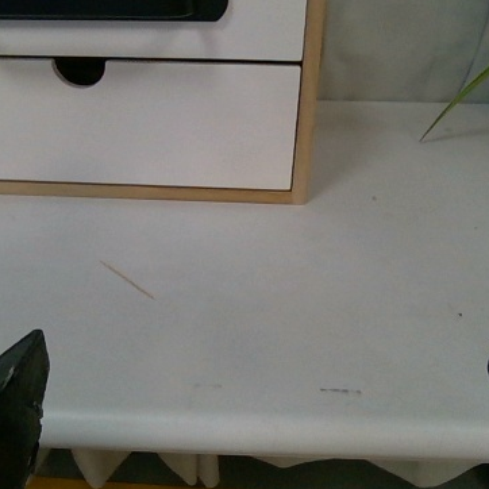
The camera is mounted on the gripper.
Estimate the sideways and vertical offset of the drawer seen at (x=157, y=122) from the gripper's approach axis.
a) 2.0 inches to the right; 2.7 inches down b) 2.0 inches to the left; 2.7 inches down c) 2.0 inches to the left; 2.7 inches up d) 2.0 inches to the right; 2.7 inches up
b
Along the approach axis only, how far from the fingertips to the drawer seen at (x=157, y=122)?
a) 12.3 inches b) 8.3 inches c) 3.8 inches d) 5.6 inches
a
